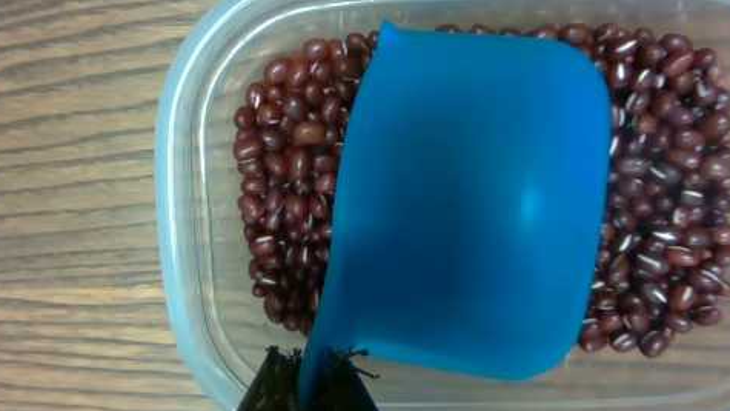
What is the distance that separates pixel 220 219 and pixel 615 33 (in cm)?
13.9

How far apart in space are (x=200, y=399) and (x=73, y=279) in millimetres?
68

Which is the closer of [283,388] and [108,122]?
[283,388]

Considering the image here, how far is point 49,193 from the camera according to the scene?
0.18 m

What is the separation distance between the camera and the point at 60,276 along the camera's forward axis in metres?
0.18

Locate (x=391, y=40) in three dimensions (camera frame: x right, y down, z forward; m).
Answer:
(0.006, -0.042, 0.128)

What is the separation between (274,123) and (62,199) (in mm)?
96

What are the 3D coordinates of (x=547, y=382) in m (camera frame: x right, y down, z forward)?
(0.069, 0.067, 0.197)

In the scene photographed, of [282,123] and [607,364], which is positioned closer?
[282,123]

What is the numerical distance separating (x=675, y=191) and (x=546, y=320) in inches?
2.28

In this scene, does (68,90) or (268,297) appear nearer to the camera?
(268,297)

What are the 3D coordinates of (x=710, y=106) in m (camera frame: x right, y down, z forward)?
(0.091, -0.026, 0.140)

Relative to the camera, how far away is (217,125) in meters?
0.17

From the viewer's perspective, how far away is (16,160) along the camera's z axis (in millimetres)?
175

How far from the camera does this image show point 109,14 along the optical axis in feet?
0.56

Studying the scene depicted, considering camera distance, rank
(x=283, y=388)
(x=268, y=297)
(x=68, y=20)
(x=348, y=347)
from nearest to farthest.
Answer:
1. (x=283, y=388)
2. (x=348, y=347)
3. (x=268, y=297)
4. (x=68, y=20)

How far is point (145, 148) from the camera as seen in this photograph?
17.7cm

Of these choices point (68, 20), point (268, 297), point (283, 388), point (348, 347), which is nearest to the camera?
point (283, 388)

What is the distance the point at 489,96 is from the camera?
0.12m

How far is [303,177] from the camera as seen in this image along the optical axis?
143mm

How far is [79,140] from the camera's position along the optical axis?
17.6 cm

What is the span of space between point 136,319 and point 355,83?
0.12 meters

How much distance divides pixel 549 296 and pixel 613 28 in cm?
7.9
